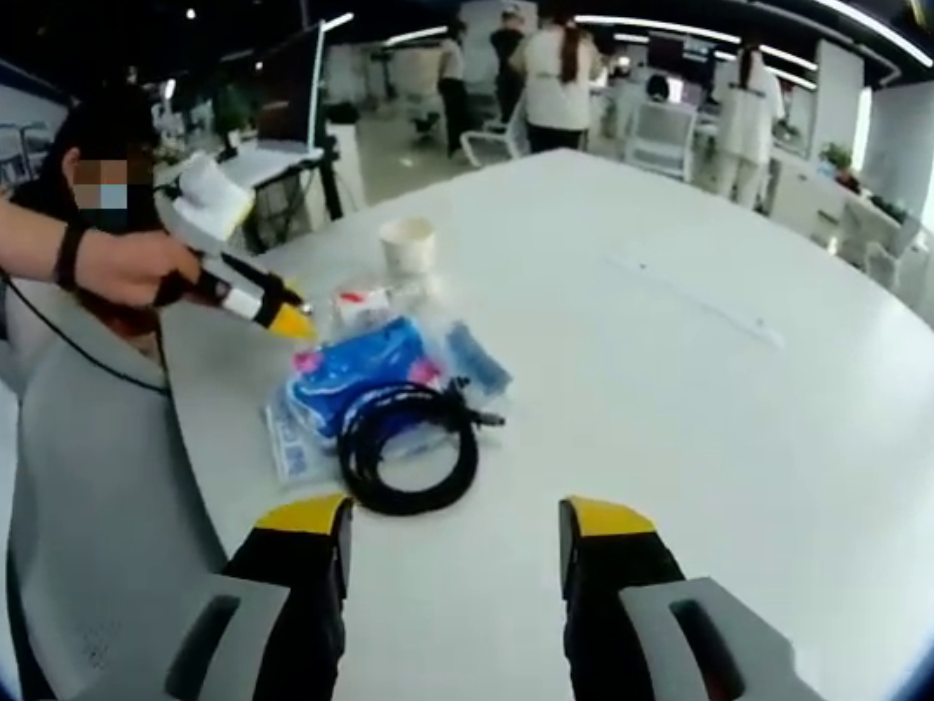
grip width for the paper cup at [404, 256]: 57 mm
